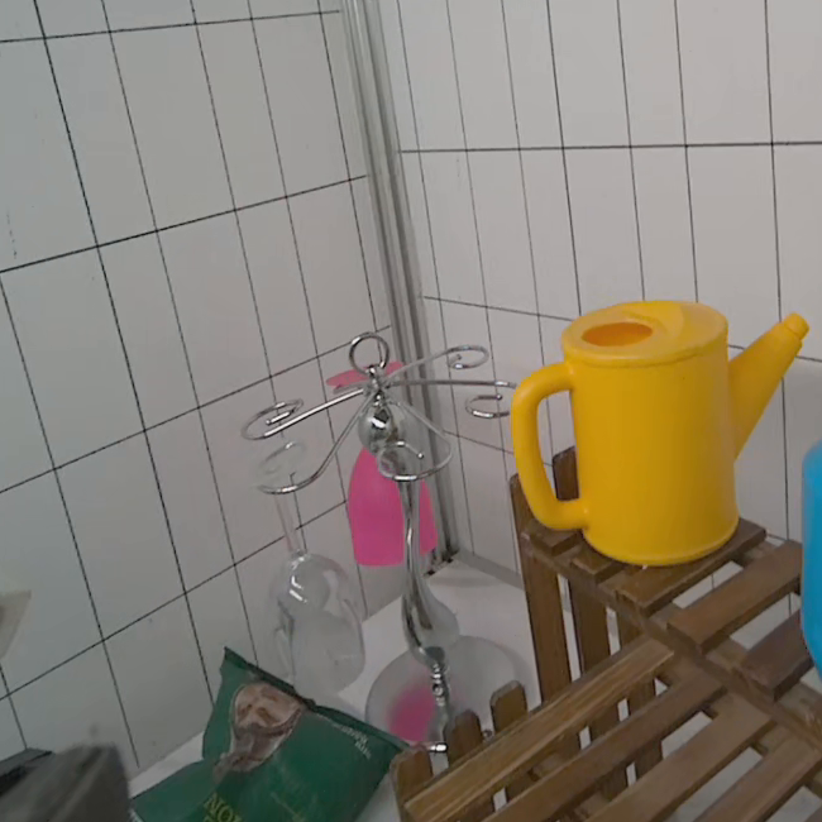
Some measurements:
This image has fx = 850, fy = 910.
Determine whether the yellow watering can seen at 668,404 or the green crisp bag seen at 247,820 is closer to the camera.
The yellow watering can is nearer.

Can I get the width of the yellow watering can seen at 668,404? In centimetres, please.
Best guess: 12.5 cm.

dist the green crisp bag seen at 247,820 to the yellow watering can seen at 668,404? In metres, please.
Around 0.463 m, point to point.

